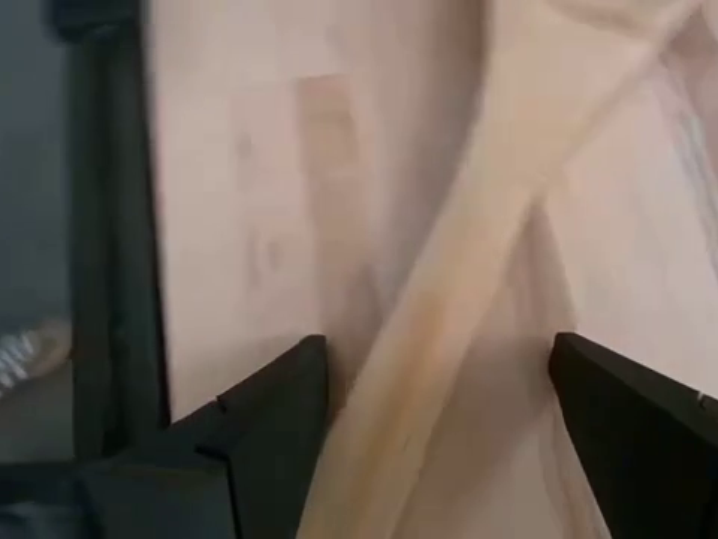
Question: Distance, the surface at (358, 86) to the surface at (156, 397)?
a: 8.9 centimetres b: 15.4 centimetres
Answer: a

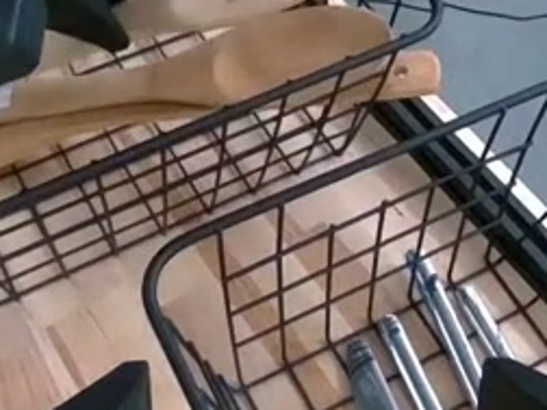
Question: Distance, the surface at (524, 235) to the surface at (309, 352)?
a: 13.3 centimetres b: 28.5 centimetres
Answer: a

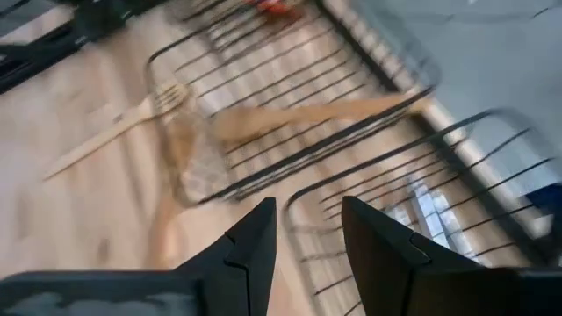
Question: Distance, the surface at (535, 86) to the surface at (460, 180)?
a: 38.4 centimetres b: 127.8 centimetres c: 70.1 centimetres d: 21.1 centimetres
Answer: b

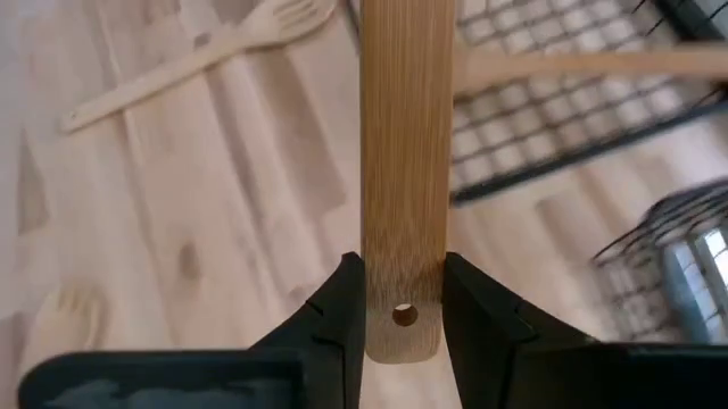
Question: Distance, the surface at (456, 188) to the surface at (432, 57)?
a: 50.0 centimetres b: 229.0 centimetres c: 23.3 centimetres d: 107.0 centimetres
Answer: c

